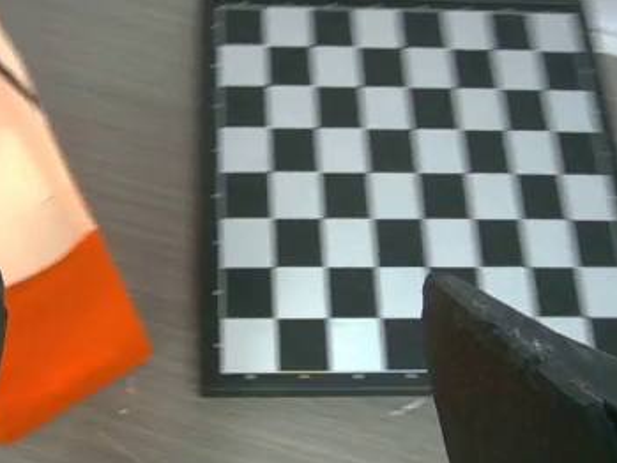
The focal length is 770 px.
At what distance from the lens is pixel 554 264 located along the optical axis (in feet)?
1.837

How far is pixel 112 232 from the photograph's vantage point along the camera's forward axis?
0.538m

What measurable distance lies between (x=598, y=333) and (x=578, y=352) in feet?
1.547

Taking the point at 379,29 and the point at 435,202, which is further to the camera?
the point at 379,29

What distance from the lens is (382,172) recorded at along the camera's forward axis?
0.565 metres

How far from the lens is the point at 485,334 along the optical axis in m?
0.120

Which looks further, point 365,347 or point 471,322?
point 365,347

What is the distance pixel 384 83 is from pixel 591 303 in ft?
0.707

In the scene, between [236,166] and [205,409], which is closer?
[205,409]

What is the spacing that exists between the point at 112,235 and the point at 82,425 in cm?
13.2

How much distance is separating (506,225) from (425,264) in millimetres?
69

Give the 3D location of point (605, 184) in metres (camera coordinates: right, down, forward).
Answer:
(0.217, -0.035, 0.589)

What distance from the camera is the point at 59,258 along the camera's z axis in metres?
0.256

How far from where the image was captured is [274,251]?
53.2cm

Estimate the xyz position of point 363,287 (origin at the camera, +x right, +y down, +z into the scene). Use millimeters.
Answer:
(36, 38, 533)

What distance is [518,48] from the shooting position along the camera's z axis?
619mm

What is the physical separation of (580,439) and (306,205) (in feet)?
1.512

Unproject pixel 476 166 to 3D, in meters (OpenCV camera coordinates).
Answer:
(0.121, -0.048, 0.577)

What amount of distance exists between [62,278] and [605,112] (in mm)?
475

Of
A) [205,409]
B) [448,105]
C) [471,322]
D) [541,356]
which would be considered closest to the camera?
[541,356]

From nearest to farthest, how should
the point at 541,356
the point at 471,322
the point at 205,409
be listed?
the point at 541,356
the point at 471,322
the point at 205,409

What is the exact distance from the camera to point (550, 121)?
600 millimetres

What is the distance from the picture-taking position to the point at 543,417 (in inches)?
3.92
